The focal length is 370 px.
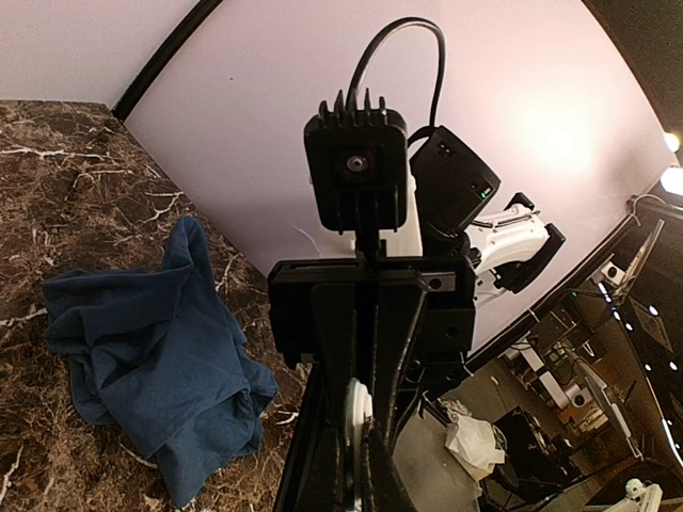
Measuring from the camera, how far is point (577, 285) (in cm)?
71.4

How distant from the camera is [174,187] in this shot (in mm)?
684

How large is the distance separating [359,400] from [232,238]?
2.366ft

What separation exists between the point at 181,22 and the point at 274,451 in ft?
2.745

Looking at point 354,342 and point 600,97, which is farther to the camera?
point 600,97

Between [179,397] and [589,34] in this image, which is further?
[589,34]

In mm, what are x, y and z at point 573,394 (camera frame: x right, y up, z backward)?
(541, -320, -673)

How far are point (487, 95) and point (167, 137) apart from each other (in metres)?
0.688

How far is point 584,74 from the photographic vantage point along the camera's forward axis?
0.585 metres

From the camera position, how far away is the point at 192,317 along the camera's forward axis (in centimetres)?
34.3

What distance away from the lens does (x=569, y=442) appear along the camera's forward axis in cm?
359.4

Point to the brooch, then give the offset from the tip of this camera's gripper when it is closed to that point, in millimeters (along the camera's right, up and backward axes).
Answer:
(355,411), offset (3, 8, -8)

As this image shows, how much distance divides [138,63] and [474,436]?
3.837 ft

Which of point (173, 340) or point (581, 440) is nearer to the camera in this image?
point (173, 340)

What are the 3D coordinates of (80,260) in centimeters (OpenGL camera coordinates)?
(-31.4, -0.8, -37.5)

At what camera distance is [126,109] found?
706 millimetres

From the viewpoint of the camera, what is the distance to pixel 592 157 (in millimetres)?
634

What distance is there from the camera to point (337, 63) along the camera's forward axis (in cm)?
65.3
